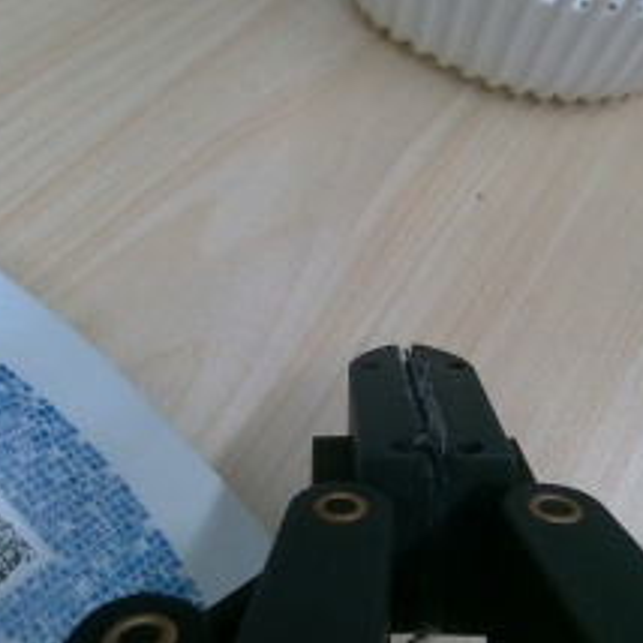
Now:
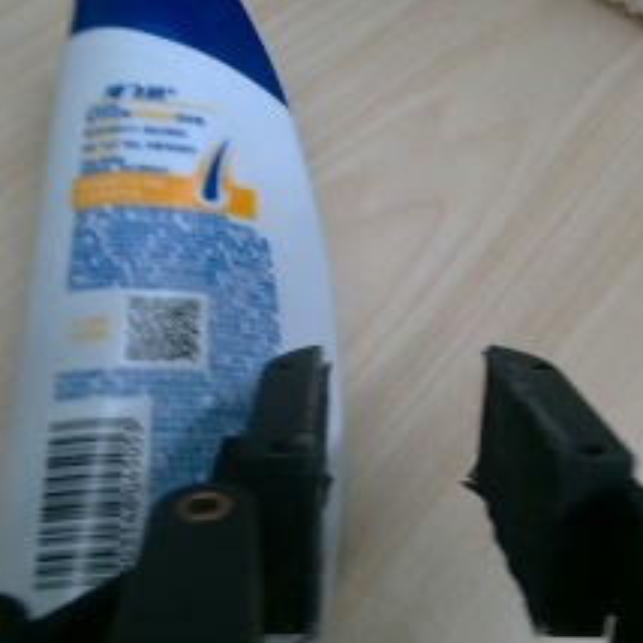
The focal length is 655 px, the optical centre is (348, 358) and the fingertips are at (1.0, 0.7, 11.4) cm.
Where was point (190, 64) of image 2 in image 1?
out of view
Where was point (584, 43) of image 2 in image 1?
[389, 108]
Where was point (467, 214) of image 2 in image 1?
[233, 361]
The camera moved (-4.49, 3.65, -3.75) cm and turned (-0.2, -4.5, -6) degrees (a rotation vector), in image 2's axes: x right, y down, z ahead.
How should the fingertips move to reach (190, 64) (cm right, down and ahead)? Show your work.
In image 1: out of view, so can't triangulate
Estimated depth ≈ 14.1 cm
Right of the camera = (x - centre x) × depth / focal length = (190 - 348) × 14.1 / 655 = -3.4 cm
Down from the camera = (y - centre y) × depth / focal length = (64 - 358) × 14.1 / 655 = -6.3 cm
From the fingertips = (right, down, depth) - fingertips = (-3.4, -6.3, 14.1) - (1.0, 0.7, 11.4) = (-4.4, -7.0, 2.7) cm
Between the fingers? no
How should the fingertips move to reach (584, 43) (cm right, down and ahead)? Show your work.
In image 1: (389, 108)
Lens distortion: small
With the camera's turn undone = (389, 108) rotated by (0.2, 4.5, 6) degrees = (467, 111)
Parallax in x = 467 - 584 = -117 px
Pixels from centre = 467 - 348 = 119 px
Depth = (focal length × move right - pixels from centre × move ahead) / parallax = (655 × (-4.49) - 119 × (-3.75)) / (-117) = (-2940.95 - (-446.25)) / (-117) = -2494.7 / (-117) = 21.3 cm
Right of the camera = (x - centre x) × depth / focal length = (584 - 348) × 21.3 / 655 = 7.7 cm
Down from the camera = (y - centre y) × depth / focal length = (43 - 358) × 21.3 / 655 = -10.2 cm
From the fingertips = (right, down, depth) - fingertips = (7.7, -10.2, 21.3) - (1.0, 0.7, 11.4) = (6.7, -10.9, 9.9) cm
Between the fingers? no
